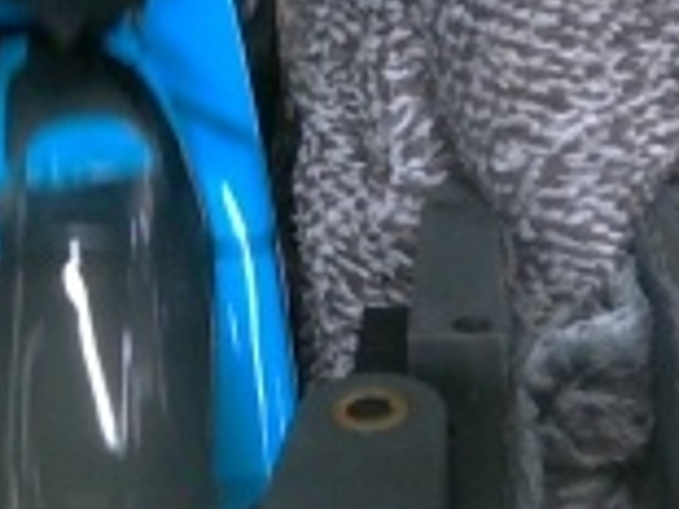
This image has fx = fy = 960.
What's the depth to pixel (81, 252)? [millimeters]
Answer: 99
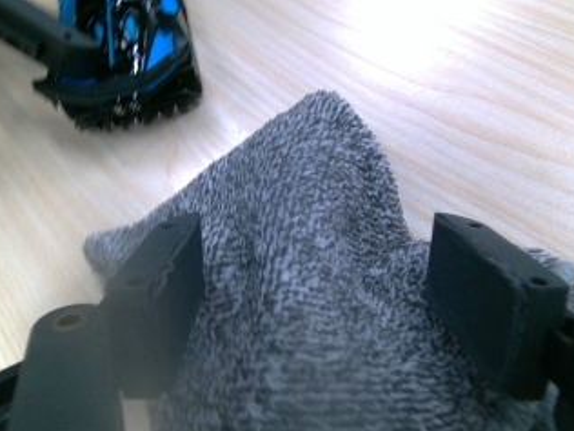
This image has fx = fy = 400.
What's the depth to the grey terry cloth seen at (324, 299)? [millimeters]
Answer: 92
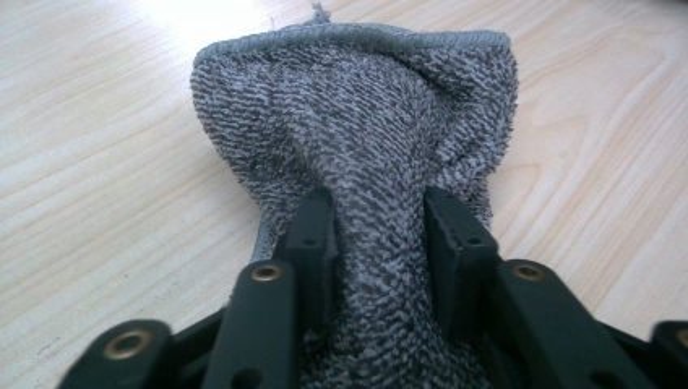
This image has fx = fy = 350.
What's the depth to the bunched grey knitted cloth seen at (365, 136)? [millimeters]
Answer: 93
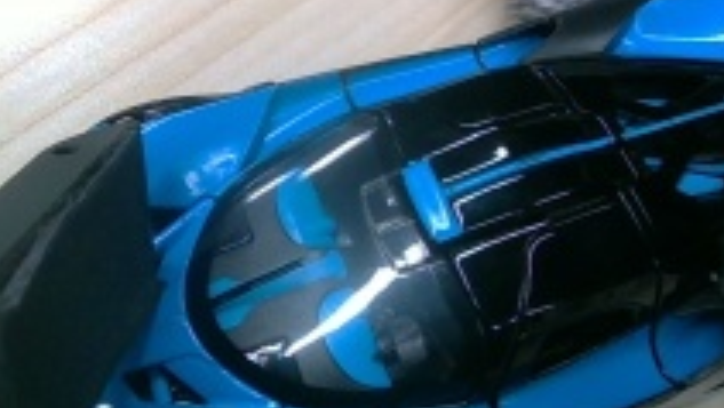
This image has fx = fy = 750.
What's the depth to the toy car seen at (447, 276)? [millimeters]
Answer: 95
